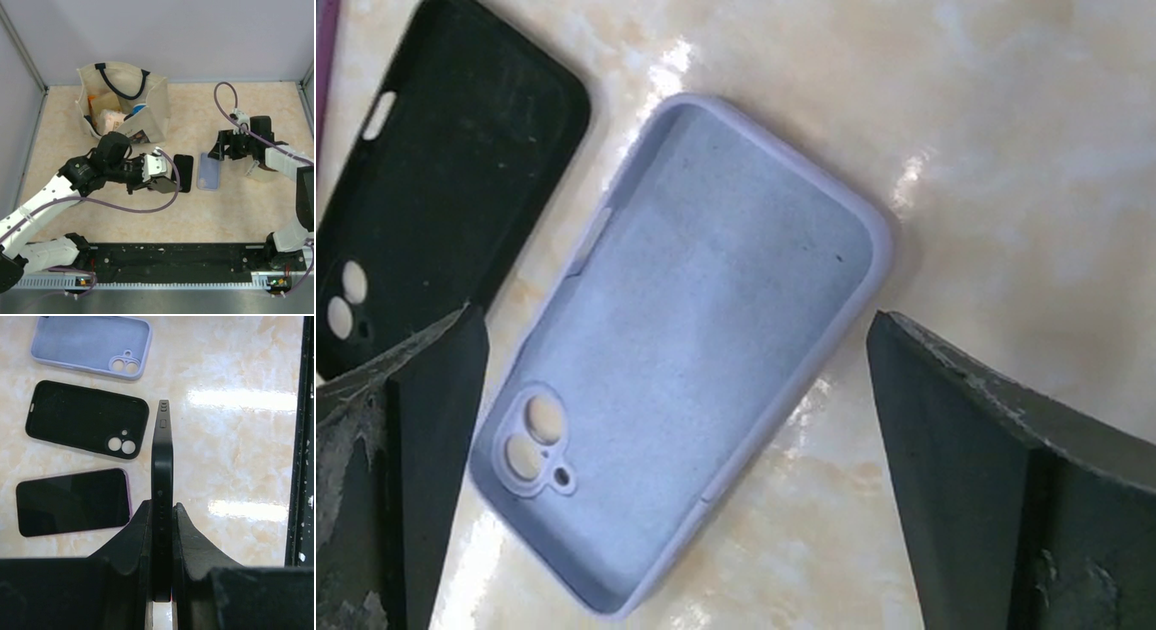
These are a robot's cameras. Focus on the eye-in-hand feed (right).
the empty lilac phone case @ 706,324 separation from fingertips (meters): 0.060
